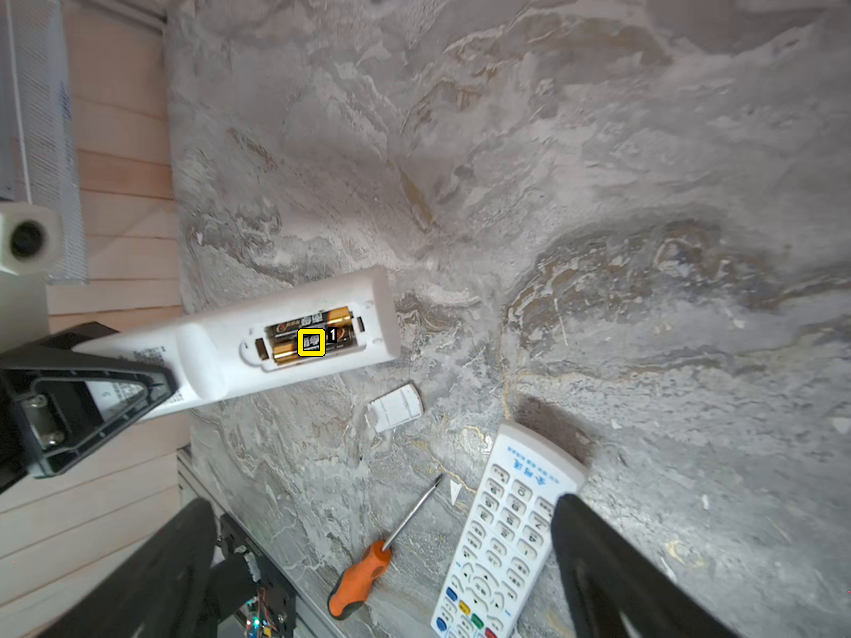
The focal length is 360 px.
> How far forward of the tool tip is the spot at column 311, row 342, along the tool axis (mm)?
about 100 mm
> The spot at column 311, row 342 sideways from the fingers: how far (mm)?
left 35 mm
